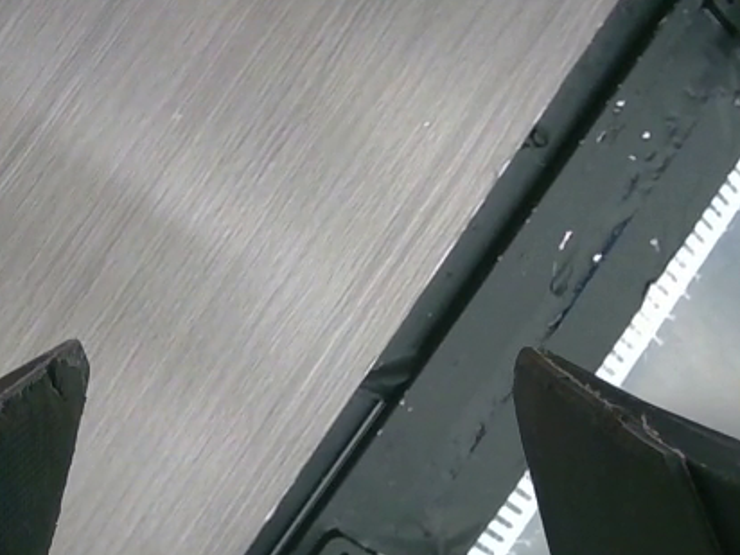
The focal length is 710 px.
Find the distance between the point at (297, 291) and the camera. Approximately 40.2 cm
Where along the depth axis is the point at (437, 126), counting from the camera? Approximately 41.9 cm
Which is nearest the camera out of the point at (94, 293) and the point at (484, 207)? The point at (94, 293)
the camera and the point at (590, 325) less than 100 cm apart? Yes
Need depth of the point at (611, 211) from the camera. Approximately 46.6 cm
